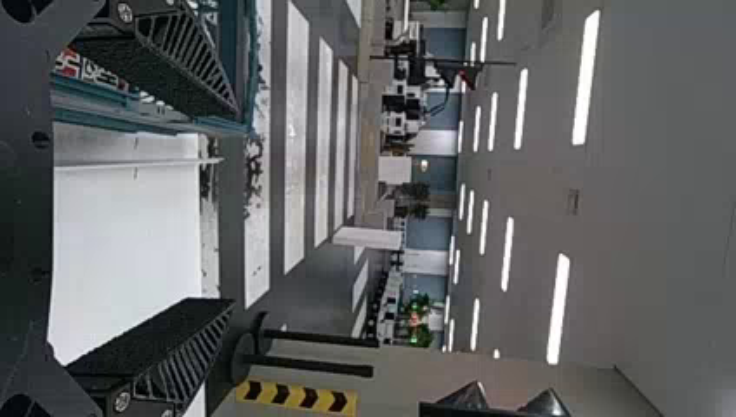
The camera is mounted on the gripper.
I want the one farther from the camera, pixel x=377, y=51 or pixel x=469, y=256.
pixel x=469, y=256
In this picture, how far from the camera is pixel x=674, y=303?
2.29 m
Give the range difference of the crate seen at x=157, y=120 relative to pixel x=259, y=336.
-2.41 m
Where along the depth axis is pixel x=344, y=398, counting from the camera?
2.37 m
